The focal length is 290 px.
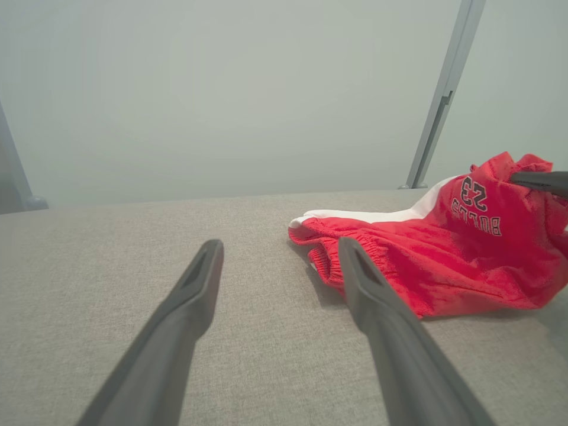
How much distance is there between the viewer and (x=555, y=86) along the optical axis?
83.9 cm

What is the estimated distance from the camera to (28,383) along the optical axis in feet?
0.549

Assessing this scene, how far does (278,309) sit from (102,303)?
14.0 centimetres

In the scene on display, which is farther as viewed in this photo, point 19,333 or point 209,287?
point 19,333

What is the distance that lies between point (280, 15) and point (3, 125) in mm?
580

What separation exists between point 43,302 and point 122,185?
1.618 ft

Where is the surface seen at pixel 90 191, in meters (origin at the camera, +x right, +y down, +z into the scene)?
(-0.437, -0.049, 0.652)

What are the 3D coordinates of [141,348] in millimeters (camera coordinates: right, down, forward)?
(-31, 30, 61)

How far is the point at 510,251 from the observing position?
0.816ft

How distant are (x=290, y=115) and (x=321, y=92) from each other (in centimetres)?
8.7

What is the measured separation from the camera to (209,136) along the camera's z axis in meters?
0.663

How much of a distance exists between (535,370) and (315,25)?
25.78 inches

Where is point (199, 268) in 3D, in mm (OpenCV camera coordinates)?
(-26, 17, 88)

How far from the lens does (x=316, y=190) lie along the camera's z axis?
2.659 feet

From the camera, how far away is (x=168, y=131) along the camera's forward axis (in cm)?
63.3

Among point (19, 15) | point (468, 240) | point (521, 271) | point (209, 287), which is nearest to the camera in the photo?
point (209, 287)

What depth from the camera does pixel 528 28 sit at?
2.379 ft

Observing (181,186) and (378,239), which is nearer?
(378,239)

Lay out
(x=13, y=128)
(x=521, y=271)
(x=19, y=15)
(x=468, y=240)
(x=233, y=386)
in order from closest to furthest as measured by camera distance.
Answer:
1. (x=233, y=386)
2. (x=521, y=271)
3. (x=468, y=240)
4. (x=19, y=15)
5. (x=13, y=128)

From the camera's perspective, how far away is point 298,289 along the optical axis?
0.253 m

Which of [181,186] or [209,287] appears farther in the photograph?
[181,186]

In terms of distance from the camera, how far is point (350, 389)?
0.593 feet

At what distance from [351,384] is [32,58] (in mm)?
706
